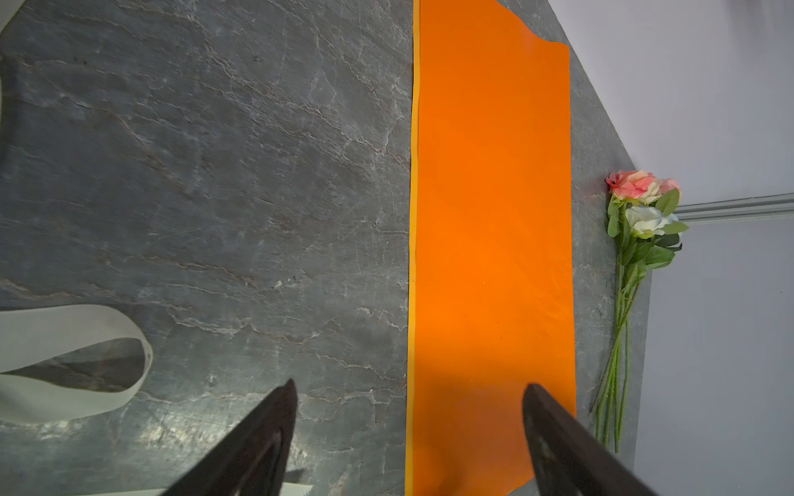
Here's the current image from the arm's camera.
**fingers to the orange paper wrap at [489, 215] how far
Use mm.**
265

**What is the distance that the fingertips are from the white ribbon at [86, 365]? Use mm.**
164

